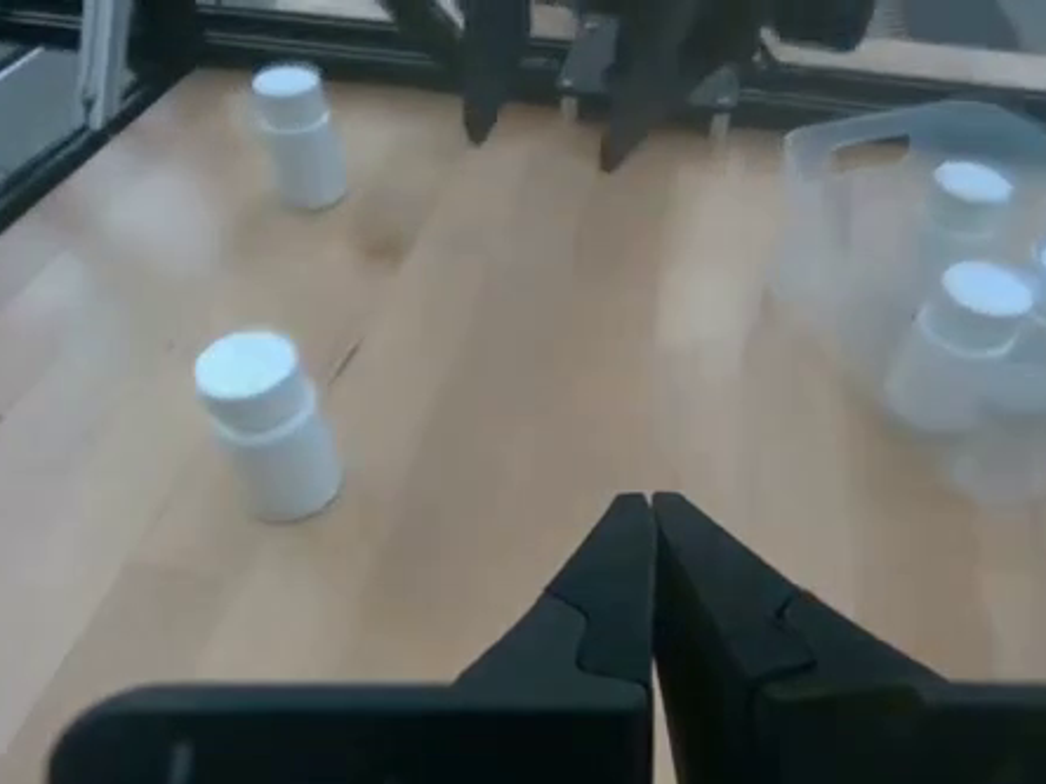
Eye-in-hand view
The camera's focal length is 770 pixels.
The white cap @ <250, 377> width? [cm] 3.4 cm
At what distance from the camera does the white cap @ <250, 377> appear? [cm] 26.7 cm
